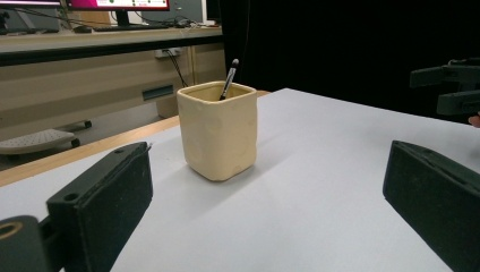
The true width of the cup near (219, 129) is 9.6 cm.
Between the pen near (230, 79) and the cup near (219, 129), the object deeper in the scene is the pen.
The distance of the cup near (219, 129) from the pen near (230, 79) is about 9.4 cm.
